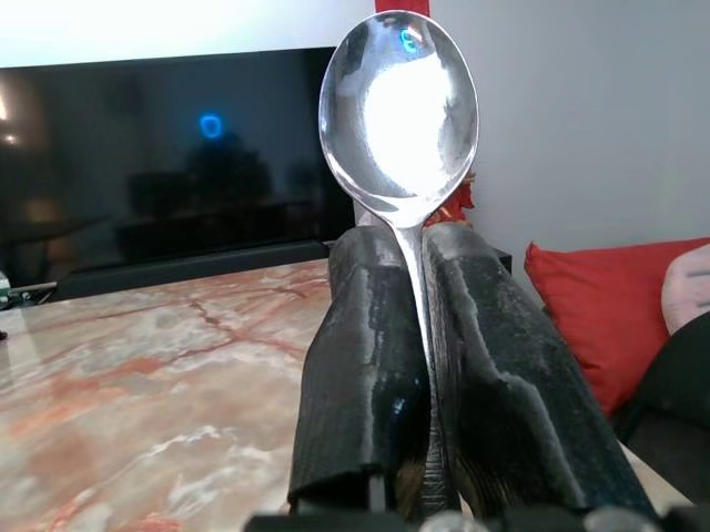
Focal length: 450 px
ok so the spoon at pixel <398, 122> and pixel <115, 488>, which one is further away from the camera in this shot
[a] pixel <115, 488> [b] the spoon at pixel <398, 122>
a
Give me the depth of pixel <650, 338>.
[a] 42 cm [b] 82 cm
b
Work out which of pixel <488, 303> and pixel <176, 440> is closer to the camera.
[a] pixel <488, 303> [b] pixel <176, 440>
a
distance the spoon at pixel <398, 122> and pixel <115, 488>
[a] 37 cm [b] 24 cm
a
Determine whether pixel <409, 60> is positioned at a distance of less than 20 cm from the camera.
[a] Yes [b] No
a
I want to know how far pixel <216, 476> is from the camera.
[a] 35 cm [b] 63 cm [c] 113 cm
a
